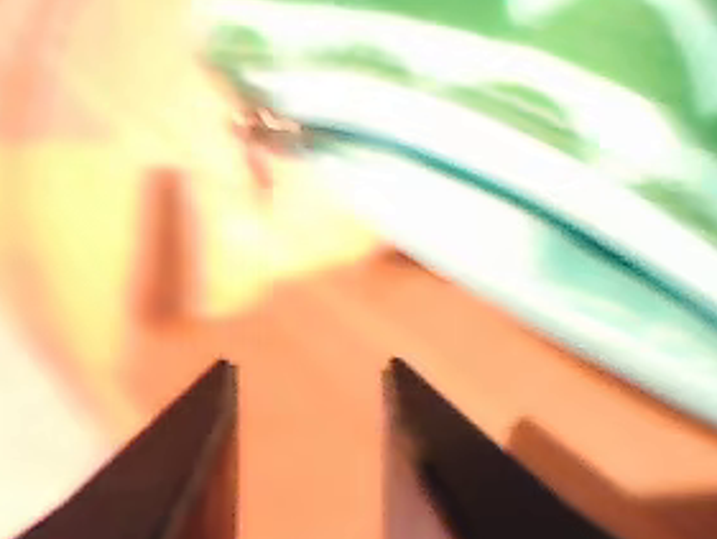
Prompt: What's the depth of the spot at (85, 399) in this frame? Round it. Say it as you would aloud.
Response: twenty-three centimetres

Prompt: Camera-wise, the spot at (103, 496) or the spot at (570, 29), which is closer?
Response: the spot at (103, 496)

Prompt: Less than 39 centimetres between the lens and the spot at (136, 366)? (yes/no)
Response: yes

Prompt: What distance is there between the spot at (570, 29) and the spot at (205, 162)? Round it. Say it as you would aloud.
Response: twelve centimetres

